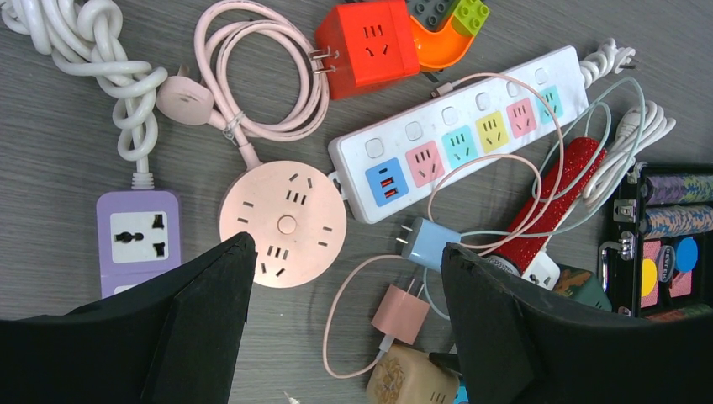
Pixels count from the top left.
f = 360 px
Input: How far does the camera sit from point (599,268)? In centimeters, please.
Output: 47.5 centimeters
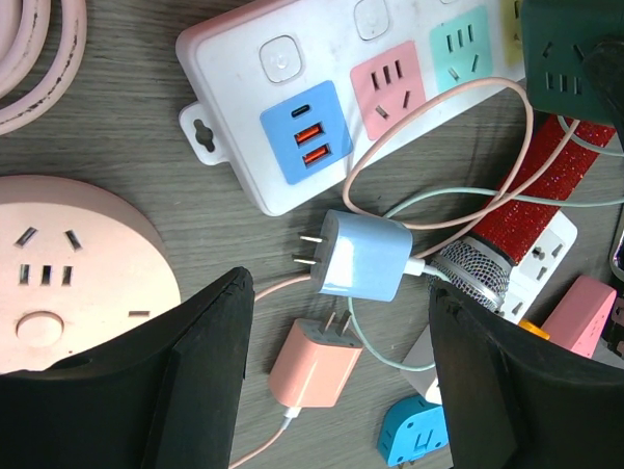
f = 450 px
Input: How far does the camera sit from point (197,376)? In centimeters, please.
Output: 9.3 centimeters
